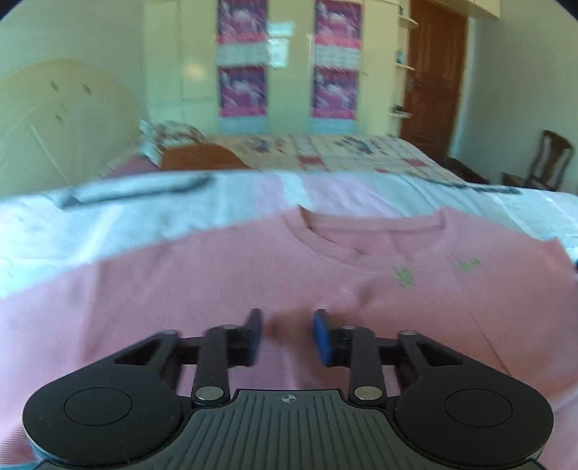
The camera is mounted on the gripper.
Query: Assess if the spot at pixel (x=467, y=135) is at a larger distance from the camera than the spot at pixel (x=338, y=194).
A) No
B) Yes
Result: B
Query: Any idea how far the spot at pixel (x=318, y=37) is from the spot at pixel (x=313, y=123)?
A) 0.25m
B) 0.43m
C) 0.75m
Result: C
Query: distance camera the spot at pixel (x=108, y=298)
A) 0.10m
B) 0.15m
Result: B
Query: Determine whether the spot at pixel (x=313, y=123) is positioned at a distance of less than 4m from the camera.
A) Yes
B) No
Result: A
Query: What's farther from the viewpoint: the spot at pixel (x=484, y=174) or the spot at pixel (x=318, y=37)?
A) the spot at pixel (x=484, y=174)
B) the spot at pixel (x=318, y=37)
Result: A
